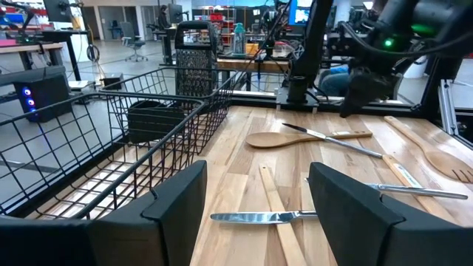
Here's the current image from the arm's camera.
Which way should you move, and how far in each direction, so you point directly at the wooden handle near 289,239, in inches? Answer: 2.0 in right; 6.2 in down.
How much higher or lower than the tool line is the knife near 259,216, as seen by the wrist camera, in inches? Answer: 6.0 in down.
What's the camera depth reading for the wooden handle near 289,239, in inches? Answer: 11.1 in.
Compute the distance along the gripper's forward axis from the finger tips to the knife near 259,216. I need it in inches. Answer: 6.4 in.
